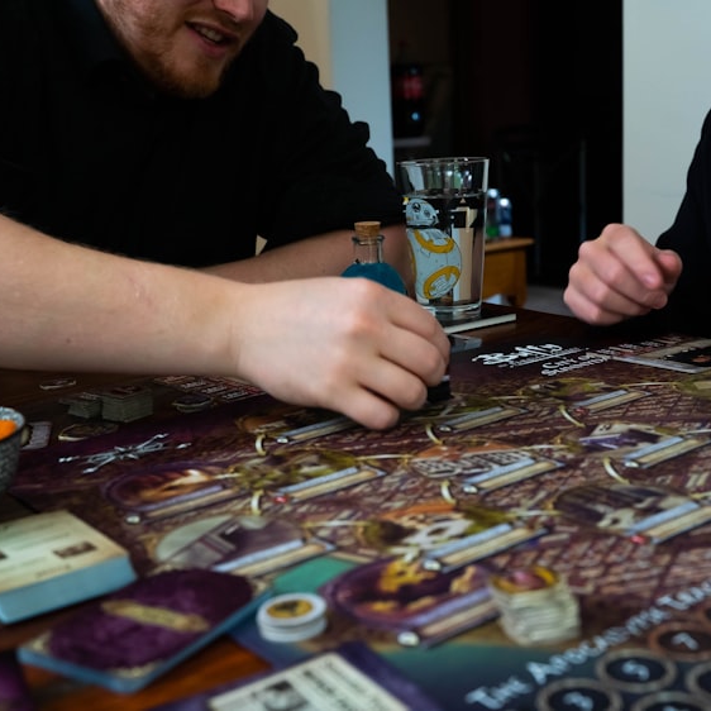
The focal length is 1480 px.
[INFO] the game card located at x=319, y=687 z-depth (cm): 46.2
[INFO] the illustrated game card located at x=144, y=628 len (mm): 84
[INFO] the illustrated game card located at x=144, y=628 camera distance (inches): 19.7
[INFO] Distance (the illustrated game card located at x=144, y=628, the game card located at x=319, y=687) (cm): 7.3
